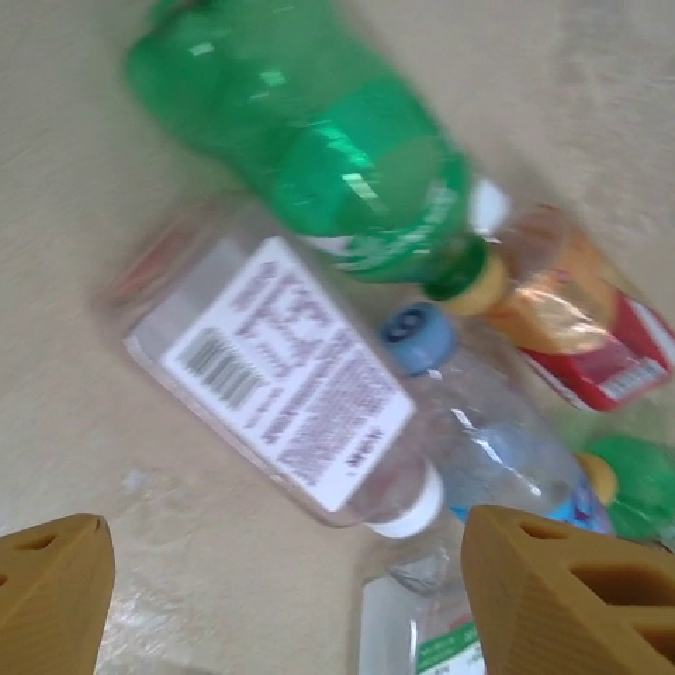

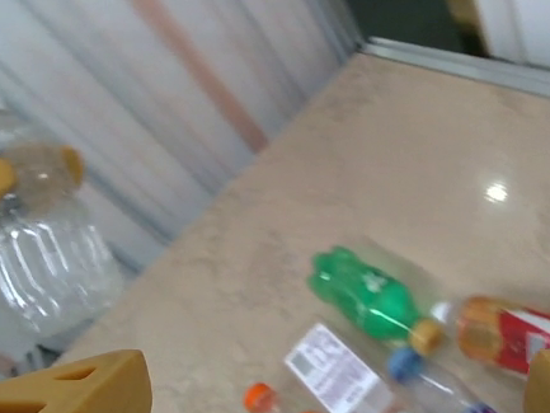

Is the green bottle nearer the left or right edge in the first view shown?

right

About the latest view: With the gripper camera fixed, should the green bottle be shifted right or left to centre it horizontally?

left

